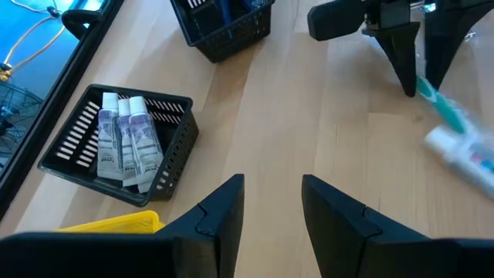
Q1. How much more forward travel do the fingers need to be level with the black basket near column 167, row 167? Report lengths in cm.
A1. 11.5 cm

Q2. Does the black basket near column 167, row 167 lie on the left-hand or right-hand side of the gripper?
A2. left

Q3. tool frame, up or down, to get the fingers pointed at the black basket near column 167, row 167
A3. down

